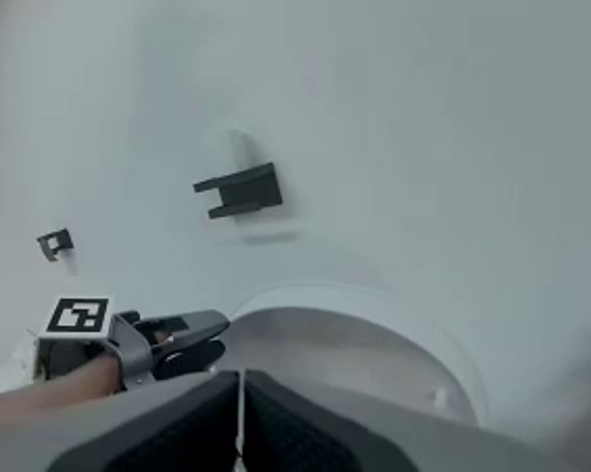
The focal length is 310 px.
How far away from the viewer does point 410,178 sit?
0.576 metres

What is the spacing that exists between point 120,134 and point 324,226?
0.698 m

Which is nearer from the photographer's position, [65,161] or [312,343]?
[312,343]

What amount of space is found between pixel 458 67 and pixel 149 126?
76.2cm

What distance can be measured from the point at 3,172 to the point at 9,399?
2.038 meters

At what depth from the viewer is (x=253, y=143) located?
26.95 inches

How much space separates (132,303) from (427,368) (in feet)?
3.391

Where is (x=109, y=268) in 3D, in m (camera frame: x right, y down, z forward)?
(-0.734, 0.137, 1.116)

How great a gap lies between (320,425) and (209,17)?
79.5cm

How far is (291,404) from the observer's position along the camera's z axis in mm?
86

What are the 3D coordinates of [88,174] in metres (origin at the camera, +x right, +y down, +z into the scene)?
(-0.755, -0.226, 0.991)

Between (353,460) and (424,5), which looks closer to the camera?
(353,460)

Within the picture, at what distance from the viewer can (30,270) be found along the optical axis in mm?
1524

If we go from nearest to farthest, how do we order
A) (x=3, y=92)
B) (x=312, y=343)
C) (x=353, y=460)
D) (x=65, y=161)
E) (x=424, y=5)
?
(x=353, y=460)
(x=424, y=5)
(x=312, y=343)
(x=65, y=161)
(x=3, y=92)

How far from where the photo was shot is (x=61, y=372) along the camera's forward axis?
0.771 ft

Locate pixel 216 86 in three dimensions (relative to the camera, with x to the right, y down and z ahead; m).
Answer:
(-0.177, -0.350, 0.673)

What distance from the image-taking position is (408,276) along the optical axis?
0.640m

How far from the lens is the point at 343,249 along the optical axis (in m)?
0.681

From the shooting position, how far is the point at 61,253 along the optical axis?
1.287 m

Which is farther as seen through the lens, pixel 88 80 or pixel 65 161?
pixel 65 161

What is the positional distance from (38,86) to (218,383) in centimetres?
153.7

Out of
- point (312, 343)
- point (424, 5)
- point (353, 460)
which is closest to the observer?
point (353, 460)

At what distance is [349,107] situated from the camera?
57.6 centimetres
